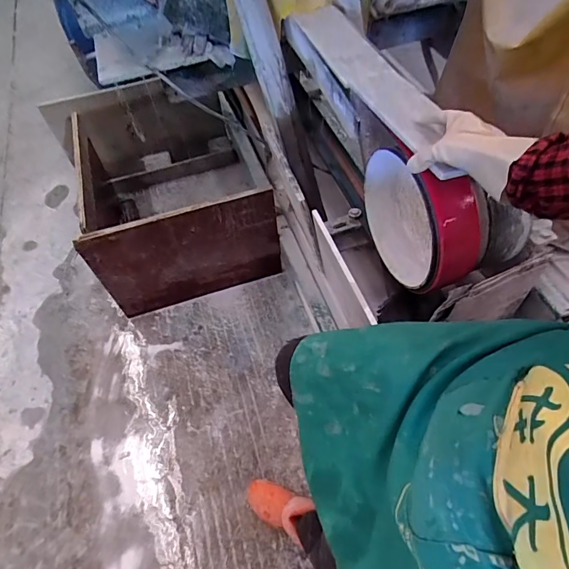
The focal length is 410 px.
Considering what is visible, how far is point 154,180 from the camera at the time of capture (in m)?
1.848

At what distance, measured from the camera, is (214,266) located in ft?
4.444

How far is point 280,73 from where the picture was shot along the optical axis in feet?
3.378

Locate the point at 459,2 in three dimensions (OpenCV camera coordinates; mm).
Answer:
(526, -846, 1228)

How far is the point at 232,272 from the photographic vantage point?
4.601 ft

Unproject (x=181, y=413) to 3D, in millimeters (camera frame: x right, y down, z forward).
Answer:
(-309, 388, 1231)

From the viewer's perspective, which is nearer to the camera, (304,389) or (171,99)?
(304,389)

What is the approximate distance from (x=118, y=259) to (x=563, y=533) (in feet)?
3.874

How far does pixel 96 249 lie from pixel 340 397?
869 mm

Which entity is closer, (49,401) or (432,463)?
(432,463)

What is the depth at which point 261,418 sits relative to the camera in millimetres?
1195

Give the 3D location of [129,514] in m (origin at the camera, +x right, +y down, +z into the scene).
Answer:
(-0.408, 0.606, 1.079)

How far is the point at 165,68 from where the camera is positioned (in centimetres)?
102.8

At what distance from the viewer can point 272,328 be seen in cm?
136.7

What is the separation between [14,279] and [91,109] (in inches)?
28.75

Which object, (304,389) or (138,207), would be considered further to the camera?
(138,207)

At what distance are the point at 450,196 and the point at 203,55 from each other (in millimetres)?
751

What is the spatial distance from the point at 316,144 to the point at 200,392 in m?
0.814

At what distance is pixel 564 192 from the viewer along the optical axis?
1.479 feet

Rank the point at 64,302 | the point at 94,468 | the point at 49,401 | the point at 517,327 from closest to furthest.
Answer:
the point at 517,327
the point at 94,468
the point at 49,401
the point at 64,302

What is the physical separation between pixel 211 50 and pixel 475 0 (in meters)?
0.626

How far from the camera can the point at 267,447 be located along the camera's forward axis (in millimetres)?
1150

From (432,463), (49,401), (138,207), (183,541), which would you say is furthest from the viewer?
(138,207)
